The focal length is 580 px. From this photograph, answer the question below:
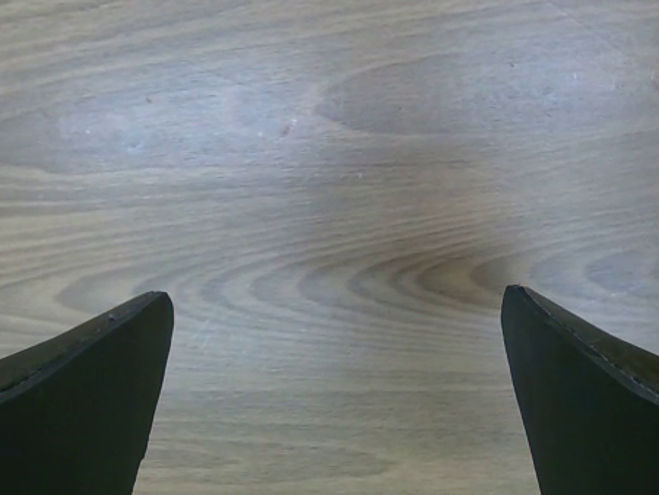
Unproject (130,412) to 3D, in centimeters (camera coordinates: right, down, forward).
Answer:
(-4.2, 3.5, 12.5)

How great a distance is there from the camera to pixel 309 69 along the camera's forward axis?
0.213 meters

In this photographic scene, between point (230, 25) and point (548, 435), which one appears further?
point (230, 25)

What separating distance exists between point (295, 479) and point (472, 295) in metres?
0.106

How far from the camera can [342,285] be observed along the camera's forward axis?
225 millimetres

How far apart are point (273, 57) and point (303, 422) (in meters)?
0.144

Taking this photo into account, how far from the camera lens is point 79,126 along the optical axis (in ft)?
0.763

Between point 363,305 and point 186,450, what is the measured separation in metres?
0.100

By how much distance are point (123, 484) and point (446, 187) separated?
14.3 cm

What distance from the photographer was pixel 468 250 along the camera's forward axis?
214 millimetres

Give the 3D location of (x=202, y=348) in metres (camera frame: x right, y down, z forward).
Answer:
(-0.052, 0.041, 0.239)

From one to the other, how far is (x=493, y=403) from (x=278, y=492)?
97 mm

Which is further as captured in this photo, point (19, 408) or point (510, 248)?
point (510, 248)

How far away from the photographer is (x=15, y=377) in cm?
9.2

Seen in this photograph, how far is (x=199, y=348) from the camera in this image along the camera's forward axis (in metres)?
0.240

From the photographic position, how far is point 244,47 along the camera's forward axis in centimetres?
21.6

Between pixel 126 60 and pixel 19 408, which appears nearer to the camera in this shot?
pixel 19 408

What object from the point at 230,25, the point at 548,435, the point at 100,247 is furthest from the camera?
the point at 100,247

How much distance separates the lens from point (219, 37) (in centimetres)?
21.7

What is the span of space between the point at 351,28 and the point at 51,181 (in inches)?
5.34

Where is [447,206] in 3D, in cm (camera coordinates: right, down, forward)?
(4.4, -1.5, 21.3)

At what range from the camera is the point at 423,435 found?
0.752 ft

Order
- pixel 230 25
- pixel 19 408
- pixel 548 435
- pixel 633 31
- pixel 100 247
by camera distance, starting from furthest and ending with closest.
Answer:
1. pixel 100 247
2. pixel 230 25
3. pixel 633 31
4. pixel 548 435
5. pixel 19 408
